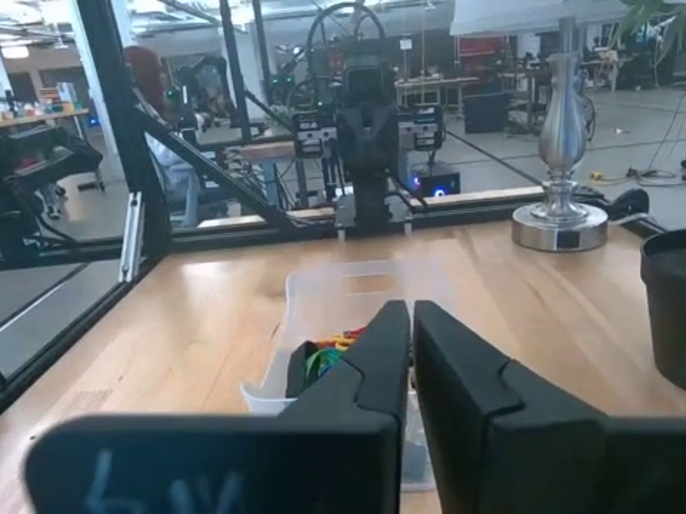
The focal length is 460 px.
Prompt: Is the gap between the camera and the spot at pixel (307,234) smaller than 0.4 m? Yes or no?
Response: No

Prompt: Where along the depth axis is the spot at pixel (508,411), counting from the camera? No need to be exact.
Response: Roughly 0.06 m

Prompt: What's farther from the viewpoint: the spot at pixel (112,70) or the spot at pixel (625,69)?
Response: The spot at pixel (625,69)

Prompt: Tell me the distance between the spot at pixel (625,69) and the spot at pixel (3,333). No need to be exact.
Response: Roughly 5.24 m

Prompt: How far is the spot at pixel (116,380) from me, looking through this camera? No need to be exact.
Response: Roughly 0.45 m

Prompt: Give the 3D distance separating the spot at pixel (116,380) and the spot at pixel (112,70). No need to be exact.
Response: Roughly 0.47 m

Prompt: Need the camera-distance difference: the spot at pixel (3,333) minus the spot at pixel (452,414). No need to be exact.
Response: Roughly 0.52 m

